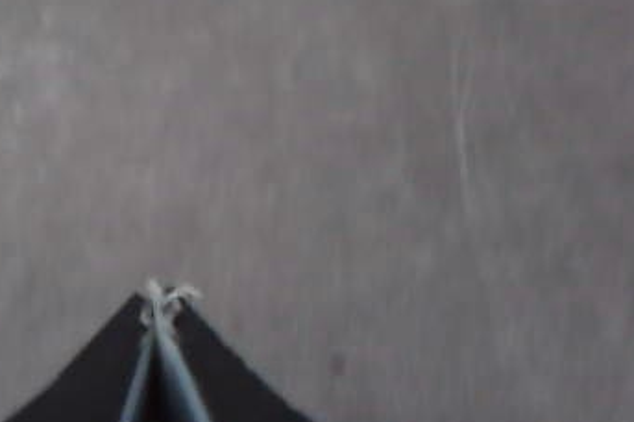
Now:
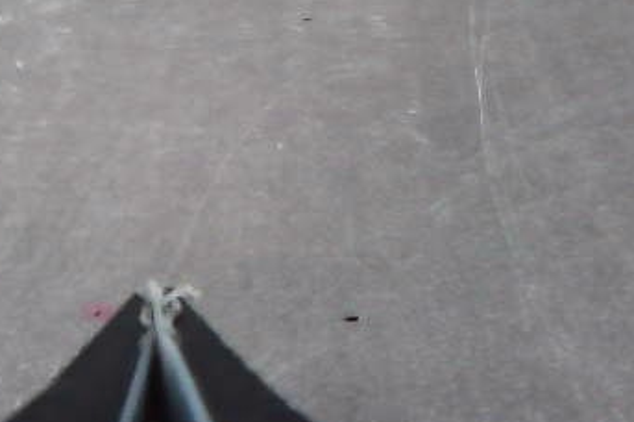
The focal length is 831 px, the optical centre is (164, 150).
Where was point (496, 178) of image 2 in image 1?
[476, 224]
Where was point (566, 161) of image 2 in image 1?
[543, 208]
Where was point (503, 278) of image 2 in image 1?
[483, 322]
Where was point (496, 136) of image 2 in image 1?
[476, 183]
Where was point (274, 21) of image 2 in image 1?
[264, 70]
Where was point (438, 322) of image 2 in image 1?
[421, 366]
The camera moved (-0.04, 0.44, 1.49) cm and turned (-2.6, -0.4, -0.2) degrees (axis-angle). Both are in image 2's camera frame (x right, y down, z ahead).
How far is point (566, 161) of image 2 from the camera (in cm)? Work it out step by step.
Match in image 1: (543, 208)
Lens distortion: small
With the camera's turn undone = (543, 208) rotated by (2.6, 0.4, 0.2) degrees = (549, 172)
Shift in x = 549 − 566 = -17 px
Pixels from centre = 549 − 164 = 385 px
Depth = (focal length × move right − pixels from centre × move ahead) / shift = (831 × (-0.04) − 385 × 1.49) / (-17) = (-33.24 − 573.65) / (-17) = -606.89 / (-17) = 35.7 cm
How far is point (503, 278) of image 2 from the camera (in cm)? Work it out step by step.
Match in image 1: (483, 322)
Lens distortion: small
With the camera's turn undone = (483, 322) rotated by (2.6, 0.4, 0.2) degrees = (486, 285)
Shift in x = 486 − 503 = -17 px
Pixels from centre = 486 − 164 = 322 px
Depth = (focal length × move right − pixels from centre × move ahead) / shift = (831 × (-0.04) − 322 × 1.49) / (-17) = (-33.24 − 479.78) / (-17) = -513.02 / (-17) = 30.2 cm
